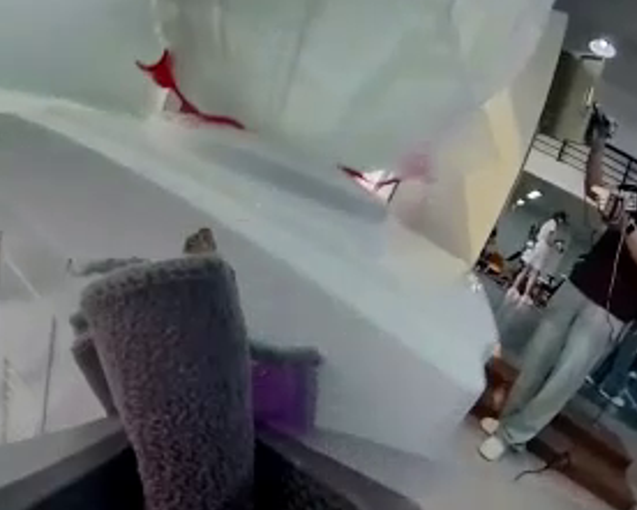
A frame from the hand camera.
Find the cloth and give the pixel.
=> (174, 476)
